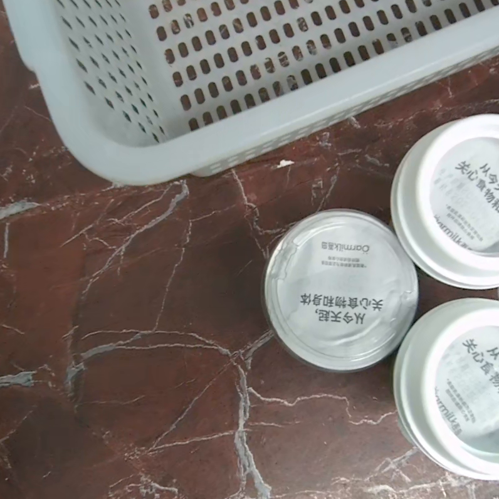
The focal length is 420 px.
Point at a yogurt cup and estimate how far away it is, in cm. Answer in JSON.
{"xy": [339, 284], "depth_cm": 20.3}
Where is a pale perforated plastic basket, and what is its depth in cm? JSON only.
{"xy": [193, 64], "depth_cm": 27.1}
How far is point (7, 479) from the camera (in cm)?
25.9
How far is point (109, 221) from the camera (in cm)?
27.1
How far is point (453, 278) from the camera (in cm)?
18.6
